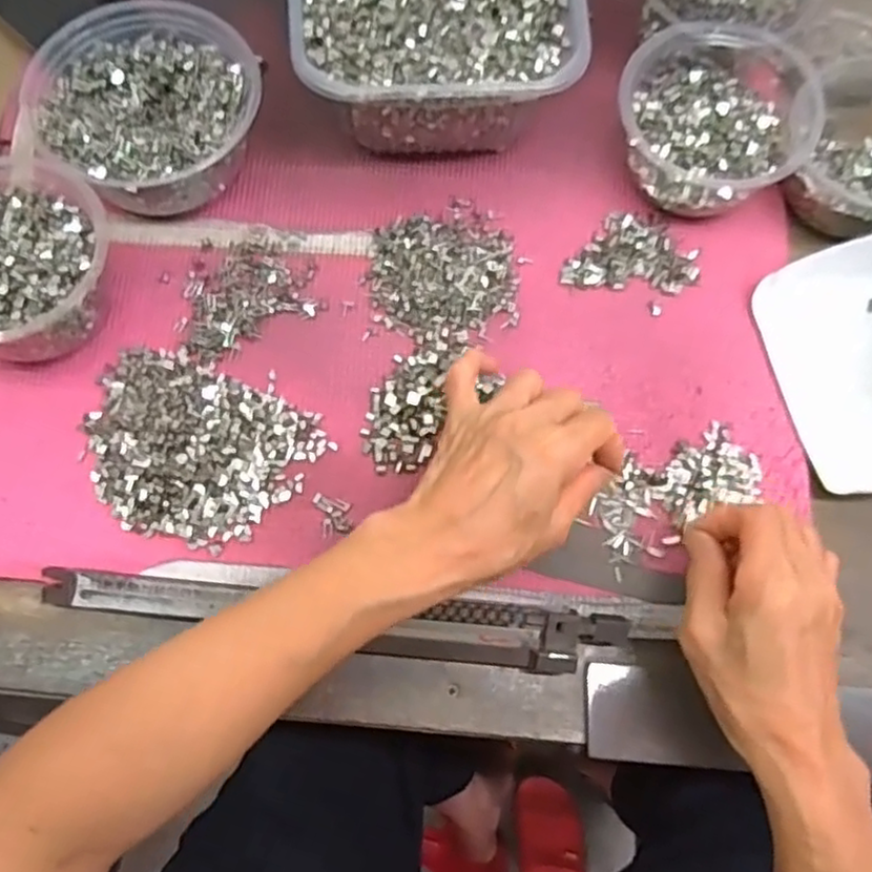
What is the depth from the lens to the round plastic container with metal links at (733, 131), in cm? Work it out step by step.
Opposite edges: (619, 117), (824, 117)
Actual size parallel to the image plane ~ 13.0 cm
Size in pixels = 824 - 619 = 205 px
Focal length ~ 720 px
Distance = focal length * actual size / size in pixels = 720 * 13.0 / 205 = 45.7 cm
